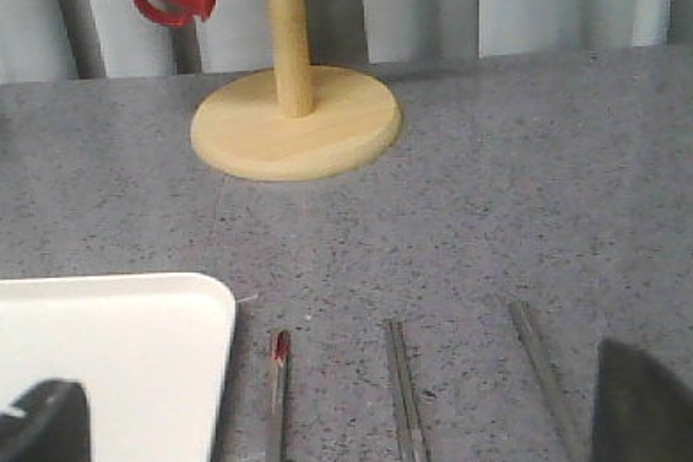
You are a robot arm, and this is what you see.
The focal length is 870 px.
To line the gripper up with the handle at x=278, y=346, it needs to move 3 centimeters to the left.
Along the gripper's pointing direction, the handle at x=278, y=346 lies ahead of the fingertips by 28 centimeters.
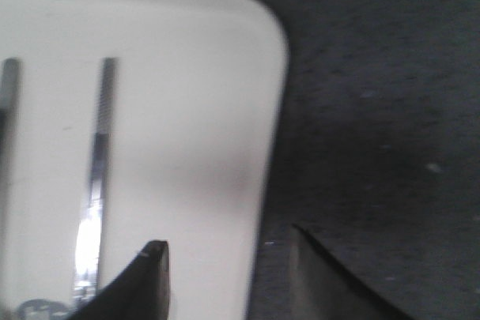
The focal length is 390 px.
Along the gripper's pointing direction, the white plate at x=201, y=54 lies ahead of the fingertips by 12 centimeters.
